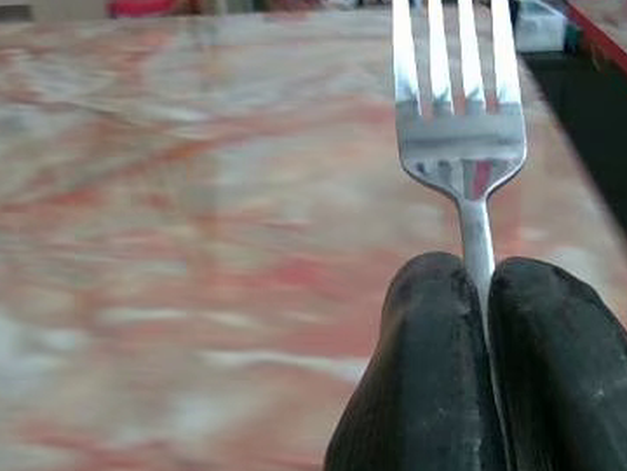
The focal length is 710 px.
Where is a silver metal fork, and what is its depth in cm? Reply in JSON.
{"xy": [457, 152], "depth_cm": 12.9}
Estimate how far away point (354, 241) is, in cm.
36.6
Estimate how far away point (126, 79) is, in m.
0.648
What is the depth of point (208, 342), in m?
0.295
